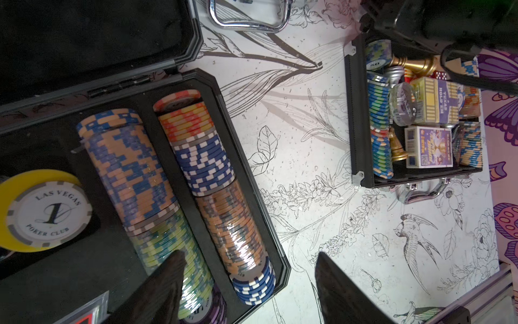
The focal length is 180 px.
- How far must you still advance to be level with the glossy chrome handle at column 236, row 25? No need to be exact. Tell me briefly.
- 20 centimetres along the approach axis.
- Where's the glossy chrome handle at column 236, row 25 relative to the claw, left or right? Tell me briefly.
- That's left.
